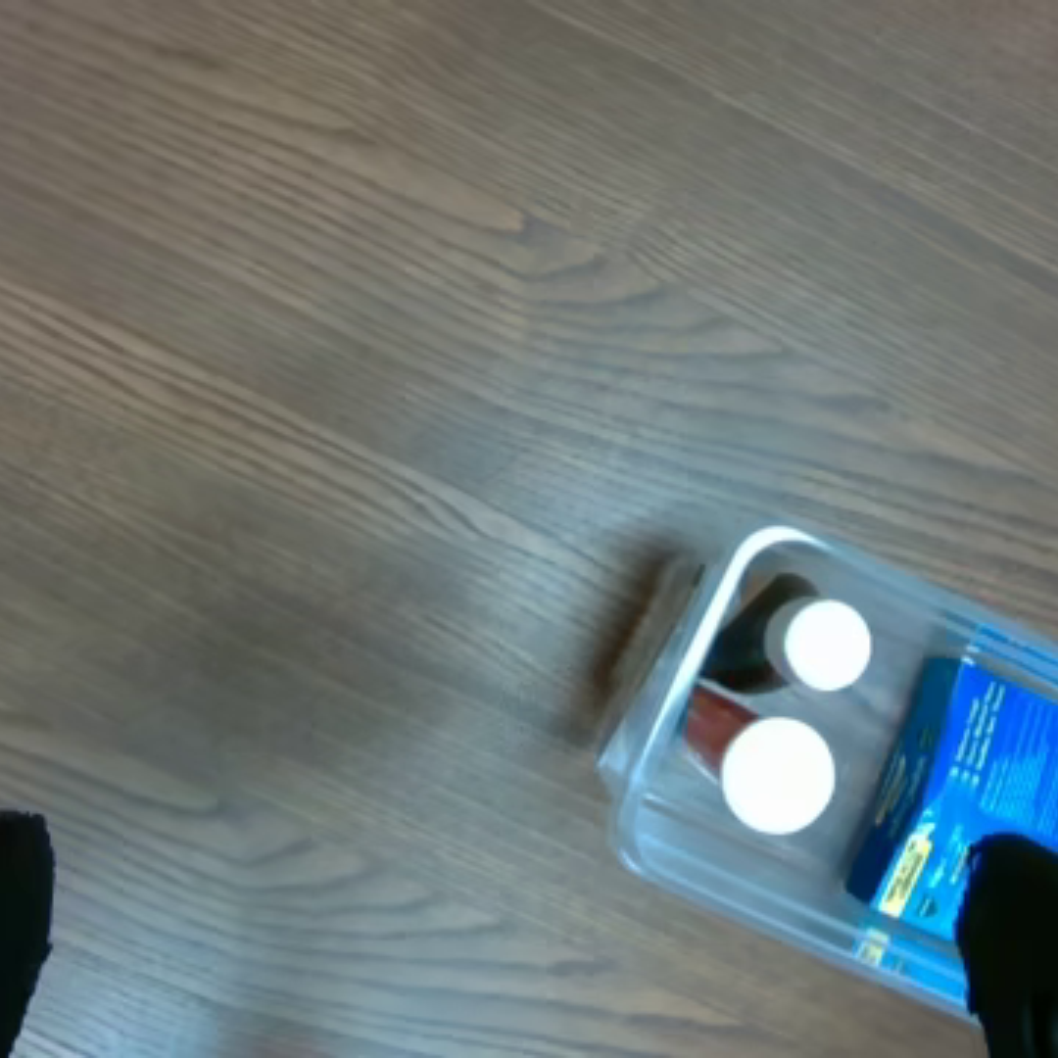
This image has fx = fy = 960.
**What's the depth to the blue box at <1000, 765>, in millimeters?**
Roughly 399 millimeters from the viewpoint.

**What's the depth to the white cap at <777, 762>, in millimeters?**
Roughly 282 millimeters from the viewpoint.

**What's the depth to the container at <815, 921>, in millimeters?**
Roughly 417 millimeters from the viewpoint.

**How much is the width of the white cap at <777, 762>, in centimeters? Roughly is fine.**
About 3 centimeters.

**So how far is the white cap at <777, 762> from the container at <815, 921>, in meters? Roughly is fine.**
0.18 meters

